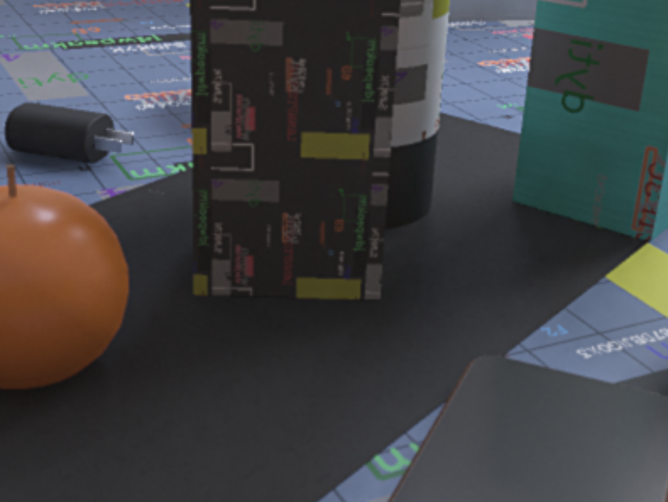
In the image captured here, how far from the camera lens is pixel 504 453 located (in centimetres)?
31.6

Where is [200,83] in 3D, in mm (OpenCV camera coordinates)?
(-48, -60, 378)

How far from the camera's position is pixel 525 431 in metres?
0.33

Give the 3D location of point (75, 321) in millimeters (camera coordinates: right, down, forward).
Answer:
(-79, 22, 325)

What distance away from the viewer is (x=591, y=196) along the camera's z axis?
490mm

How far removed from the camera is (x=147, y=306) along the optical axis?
405mm

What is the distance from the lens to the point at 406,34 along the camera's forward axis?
1.454ft

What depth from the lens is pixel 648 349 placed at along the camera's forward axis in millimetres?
393

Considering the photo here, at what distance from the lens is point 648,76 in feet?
1.49

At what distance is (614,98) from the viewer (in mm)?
467

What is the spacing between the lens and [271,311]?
0.41 metres
